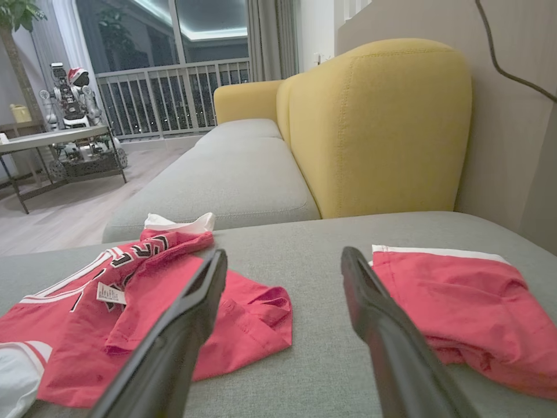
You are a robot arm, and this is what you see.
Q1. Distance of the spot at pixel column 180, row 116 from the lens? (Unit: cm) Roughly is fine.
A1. 352 cm

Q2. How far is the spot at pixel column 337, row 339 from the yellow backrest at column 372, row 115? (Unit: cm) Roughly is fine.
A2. 45 cm

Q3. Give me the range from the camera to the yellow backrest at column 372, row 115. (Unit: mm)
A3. 568 mm

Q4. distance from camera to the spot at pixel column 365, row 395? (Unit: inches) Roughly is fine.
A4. 9 in

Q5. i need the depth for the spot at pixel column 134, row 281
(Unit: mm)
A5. 349 mm

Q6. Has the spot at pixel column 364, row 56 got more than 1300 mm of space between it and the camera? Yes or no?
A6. no

